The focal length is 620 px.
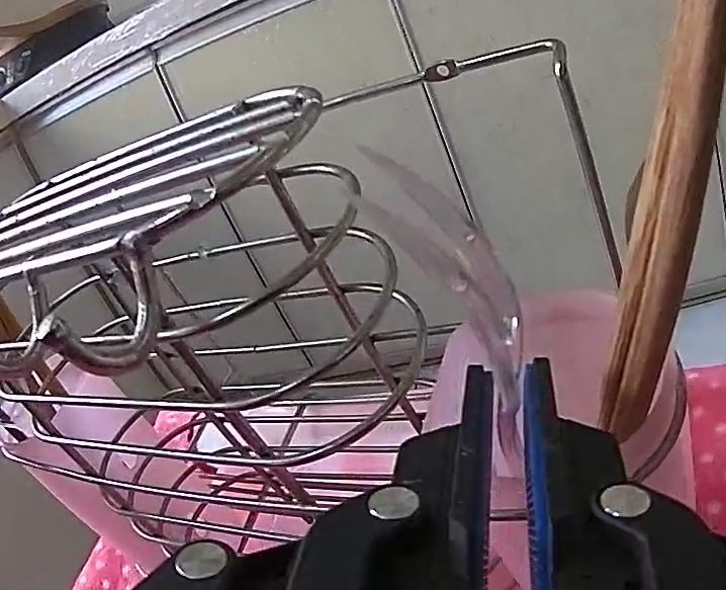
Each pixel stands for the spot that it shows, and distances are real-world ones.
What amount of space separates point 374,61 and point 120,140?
0.48 meters

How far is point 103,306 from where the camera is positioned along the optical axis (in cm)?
123.8

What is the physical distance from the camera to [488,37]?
785 millimetres

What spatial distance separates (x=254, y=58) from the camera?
2.862ft

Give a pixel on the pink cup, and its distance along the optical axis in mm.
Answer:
(670, 413), 117 mm

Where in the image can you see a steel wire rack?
(147, 201)

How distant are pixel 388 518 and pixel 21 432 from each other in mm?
221

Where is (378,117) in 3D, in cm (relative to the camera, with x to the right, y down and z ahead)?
(1.9, -25.8, 89.1)

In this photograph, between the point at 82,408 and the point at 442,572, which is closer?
the point at 442,572

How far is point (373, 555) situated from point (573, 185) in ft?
2.94

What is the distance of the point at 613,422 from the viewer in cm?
11.4

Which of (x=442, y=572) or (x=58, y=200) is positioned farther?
(x=58, y=200)

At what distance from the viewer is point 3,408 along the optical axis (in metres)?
0.24

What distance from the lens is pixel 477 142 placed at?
0.88 meters

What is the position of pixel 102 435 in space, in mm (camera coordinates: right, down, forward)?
(-113, 61, 247)

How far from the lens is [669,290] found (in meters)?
0.09

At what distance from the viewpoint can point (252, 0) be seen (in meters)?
0.82

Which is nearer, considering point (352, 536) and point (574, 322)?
point (352, 536)
